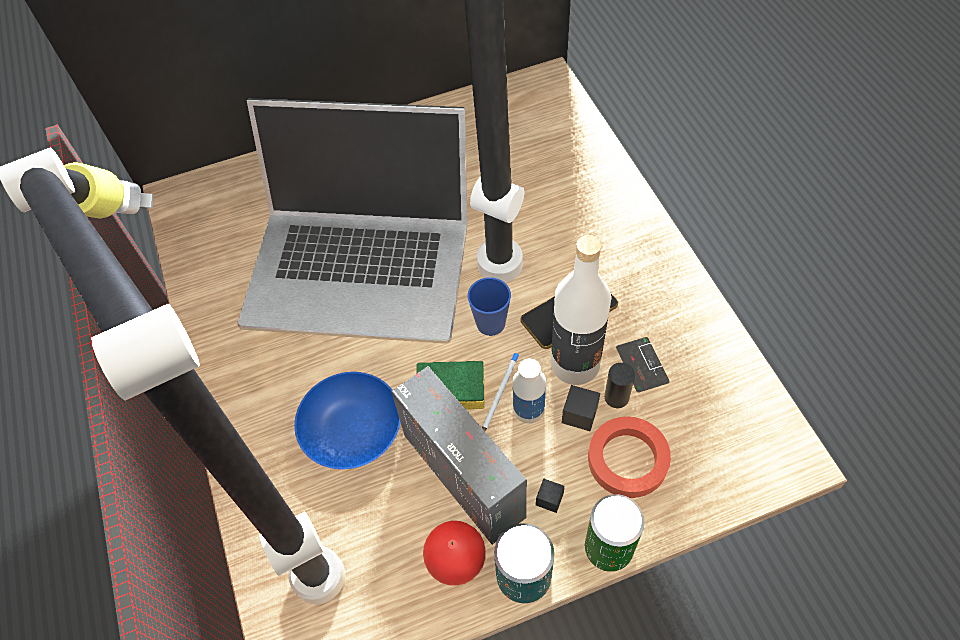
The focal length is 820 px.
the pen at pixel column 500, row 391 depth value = 1.24m
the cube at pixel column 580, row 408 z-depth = 1.18m
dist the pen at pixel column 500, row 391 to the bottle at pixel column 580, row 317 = 0.21m
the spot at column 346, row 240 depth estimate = 1.40m
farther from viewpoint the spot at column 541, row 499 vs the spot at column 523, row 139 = The spot at column 523, row 139
